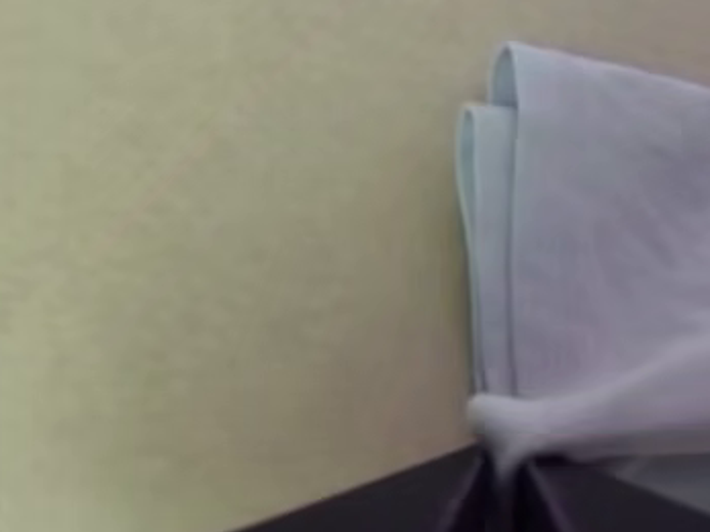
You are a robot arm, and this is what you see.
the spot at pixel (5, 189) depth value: 6.1 inches
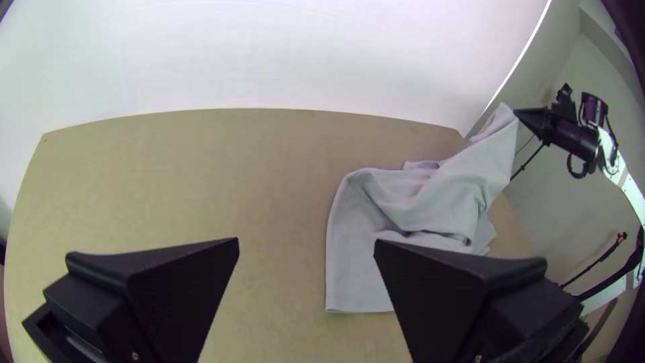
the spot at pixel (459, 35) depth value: 16.8 inches
